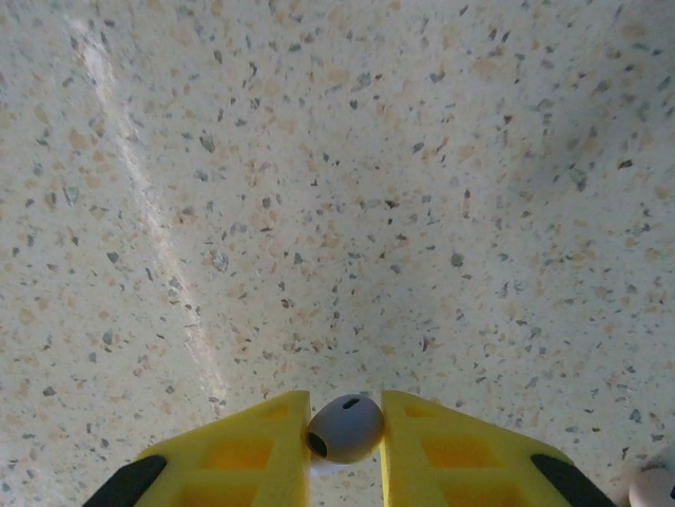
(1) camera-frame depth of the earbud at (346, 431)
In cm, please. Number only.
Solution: 8.1
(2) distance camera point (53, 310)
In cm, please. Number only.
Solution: 11.2
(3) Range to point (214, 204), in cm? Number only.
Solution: 10.6
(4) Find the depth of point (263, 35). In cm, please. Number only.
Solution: 9.8
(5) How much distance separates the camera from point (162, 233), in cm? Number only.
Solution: 10.8
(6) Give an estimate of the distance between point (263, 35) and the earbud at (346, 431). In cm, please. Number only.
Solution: 9.1
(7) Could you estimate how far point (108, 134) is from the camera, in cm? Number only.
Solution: 10.3
